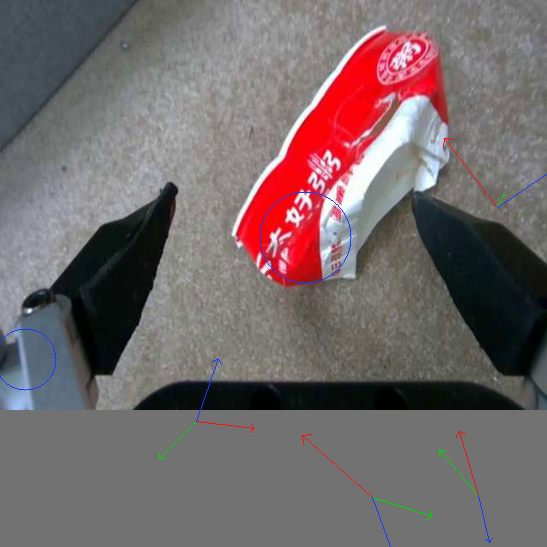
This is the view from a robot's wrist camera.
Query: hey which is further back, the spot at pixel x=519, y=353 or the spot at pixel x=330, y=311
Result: The spot at pixel x=330, y=311.
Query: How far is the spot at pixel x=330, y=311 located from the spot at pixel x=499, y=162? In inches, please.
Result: About 5.5 inches.
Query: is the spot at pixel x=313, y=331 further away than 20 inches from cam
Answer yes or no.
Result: No.
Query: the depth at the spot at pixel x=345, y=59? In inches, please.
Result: About 8.2 inches.
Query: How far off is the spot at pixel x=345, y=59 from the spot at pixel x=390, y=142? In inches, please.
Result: About 3.6 inches.
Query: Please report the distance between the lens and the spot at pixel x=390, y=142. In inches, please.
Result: About 5.4 inches.
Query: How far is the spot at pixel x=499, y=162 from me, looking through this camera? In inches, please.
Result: About 7.6 inches.
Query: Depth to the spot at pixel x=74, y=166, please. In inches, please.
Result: About 11.3 inches.
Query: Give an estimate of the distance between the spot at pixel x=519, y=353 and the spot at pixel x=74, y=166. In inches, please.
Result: About 13.8 inches.
